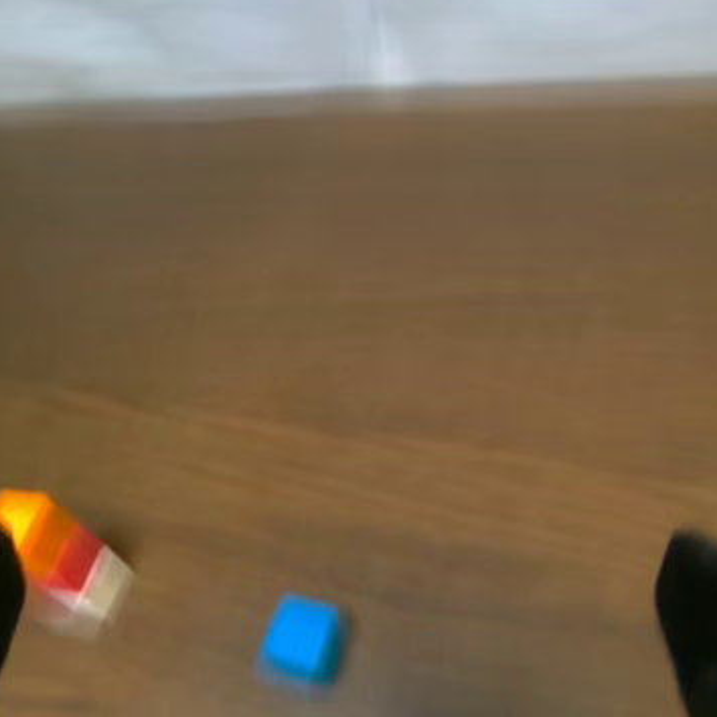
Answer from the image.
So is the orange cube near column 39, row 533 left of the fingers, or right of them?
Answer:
left
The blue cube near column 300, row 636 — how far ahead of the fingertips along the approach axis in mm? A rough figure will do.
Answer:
114
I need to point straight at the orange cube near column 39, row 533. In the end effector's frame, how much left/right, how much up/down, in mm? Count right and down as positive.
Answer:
[-133, 130]
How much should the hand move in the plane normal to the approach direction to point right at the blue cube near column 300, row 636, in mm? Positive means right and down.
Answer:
[-17, 159]
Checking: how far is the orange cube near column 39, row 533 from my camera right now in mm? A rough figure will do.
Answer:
289
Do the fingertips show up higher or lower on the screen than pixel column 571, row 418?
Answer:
lower
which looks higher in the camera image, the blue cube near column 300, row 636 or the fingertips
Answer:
the fingertips
